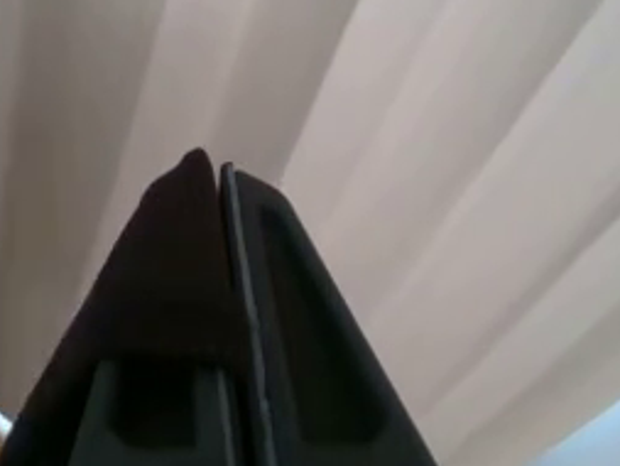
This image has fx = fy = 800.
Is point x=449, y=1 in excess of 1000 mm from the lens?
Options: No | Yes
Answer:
No
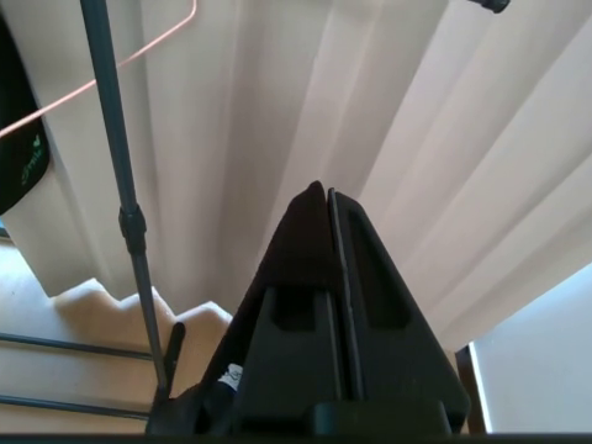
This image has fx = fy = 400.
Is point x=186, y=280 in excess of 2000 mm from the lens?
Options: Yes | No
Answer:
No
